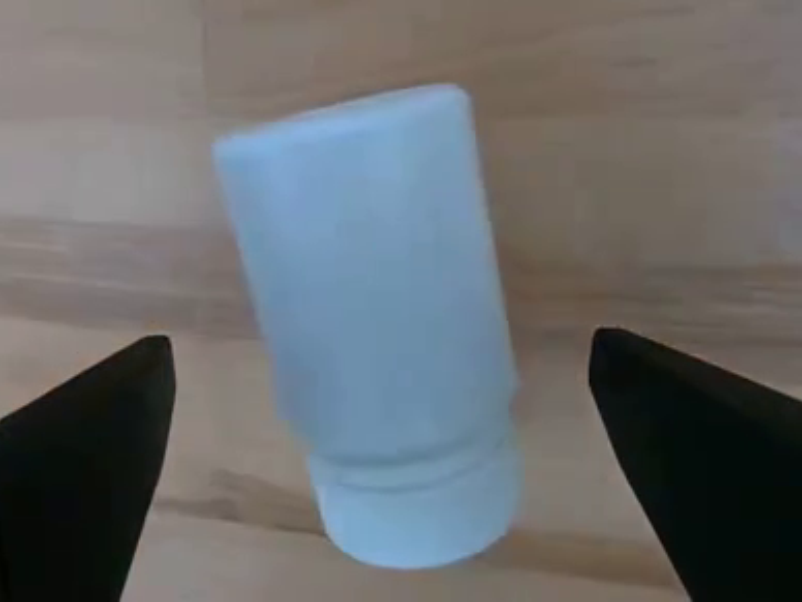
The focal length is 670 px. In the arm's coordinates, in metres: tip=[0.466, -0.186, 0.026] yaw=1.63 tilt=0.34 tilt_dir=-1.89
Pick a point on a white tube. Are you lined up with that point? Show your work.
White tube: at (371, 305)
Going straight down, the gripper lands at: (377, 353)
Gap right in the image ≈ 0.001 m
Gap up in the image ≈ 0.010 m
Image right, in the arm's axes = (cos(yaw), sin(yaw)) = (cos(1.63), sin(1.63)) = (-0.059, 0.998)
Image up, in the arm's axes = (-sin(yaw), cos(yaw)) = (-0.998, -0.059)
Move = gap right × image right + gap up × image up = 0.001 × (-0.059, 0.998) + 0.010 × (-0.998, -0.059) = (-0.010, 0.000) m
Goal = tip + move = (0.466, -0.186) + (-0.010, 0.000) = (0.456, -0.186) m
Distance to move = √((-0.010)² + 0.000²) = 0.010 m
Lined up (within 0.02 m)? 0.010 < 0.02, so yes
